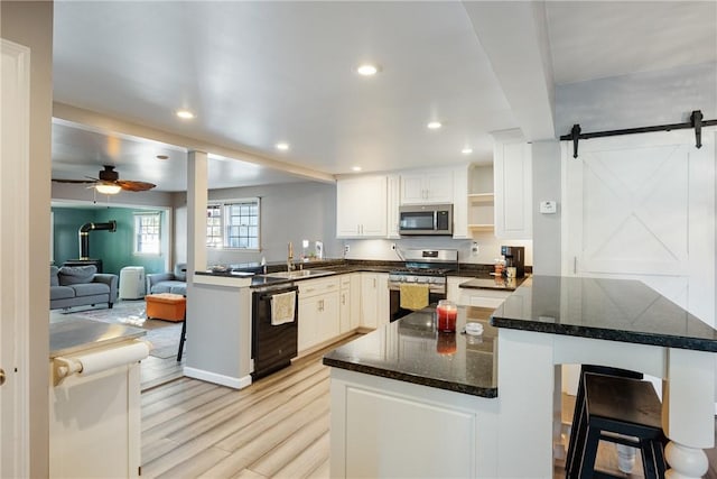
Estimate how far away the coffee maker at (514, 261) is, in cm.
437.9
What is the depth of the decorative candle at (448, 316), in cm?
186.2
